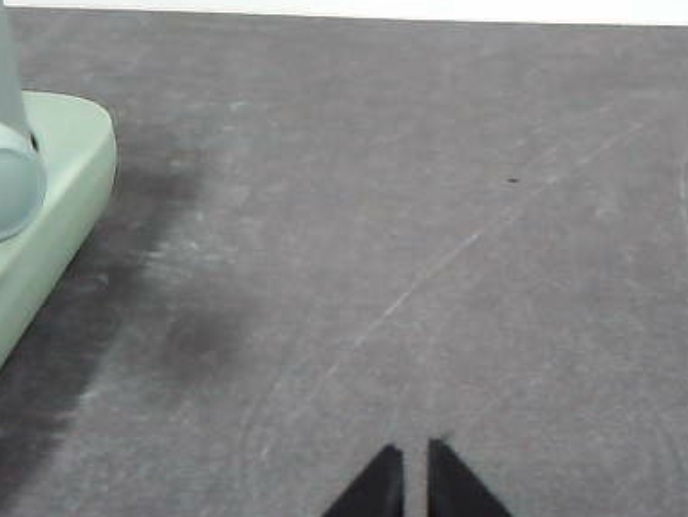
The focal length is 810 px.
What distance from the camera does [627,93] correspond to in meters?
0.553

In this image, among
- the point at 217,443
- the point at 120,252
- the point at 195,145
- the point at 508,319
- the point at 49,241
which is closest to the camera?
the point at 217,443

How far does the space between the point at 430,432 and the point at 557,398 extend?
0.170 feet

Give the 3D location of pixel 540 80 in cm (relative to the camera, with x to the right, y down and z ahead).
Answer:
(14.0, -12.7, 57.3)

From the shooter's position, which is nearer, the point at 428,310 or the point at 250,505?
the point at 250,505

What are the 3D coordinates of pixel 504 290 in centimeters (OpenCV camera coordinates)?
(7.2, 1.4, 36.0)

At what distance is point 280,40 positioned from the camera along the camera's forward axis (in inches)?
25.37

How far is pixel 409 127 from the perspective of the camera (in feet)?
1.663

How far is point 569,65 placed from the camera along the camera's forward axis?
1.963ft

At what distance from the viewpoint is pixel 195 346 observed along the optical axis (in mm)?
330

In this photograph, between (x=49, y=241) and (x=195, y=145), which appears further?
(x=195, y=145)

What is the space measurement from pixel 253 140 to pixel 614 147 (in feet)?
0.710

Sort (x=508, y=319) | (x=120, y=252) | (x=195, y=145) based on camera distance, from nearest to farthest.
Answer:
(x=508, y=319) < (x=120, y=252) < (x=195, y=145)

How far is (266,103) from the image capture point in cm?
53.8

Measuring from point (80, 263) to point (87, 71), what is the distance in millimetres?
250

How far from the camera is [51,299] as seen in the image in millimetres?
357

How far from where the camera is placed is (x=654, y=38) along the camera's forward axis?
2.140ft

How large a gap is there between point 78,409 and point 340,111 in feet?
0.945

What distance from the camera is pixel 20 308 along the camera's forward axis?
0.968 feet

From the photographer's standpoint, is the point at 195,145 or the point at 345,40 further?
the point at 345,40

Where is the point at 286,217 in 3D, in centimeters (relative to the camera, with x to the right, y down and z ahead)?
(-2.9, -2.0, 41.5)

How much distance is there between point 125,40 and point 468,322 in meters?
0.420

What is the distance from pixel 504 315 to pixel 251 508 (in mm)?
140
